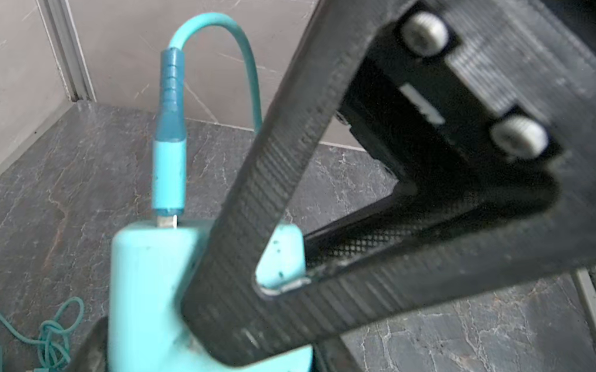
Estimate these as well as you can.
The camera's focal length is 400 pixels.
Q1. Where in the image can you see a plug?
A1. (169, 367)

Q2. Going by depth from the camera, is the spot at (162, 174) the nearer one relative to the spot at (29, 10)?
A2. yes

